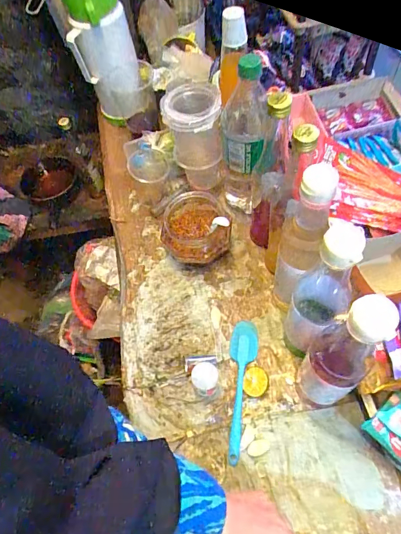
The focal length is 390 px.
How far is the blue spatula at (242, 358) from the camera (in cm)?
54.9
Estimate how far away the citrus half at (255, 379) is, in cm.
54.5
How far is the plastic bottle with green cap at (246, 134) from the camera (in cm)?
60.5
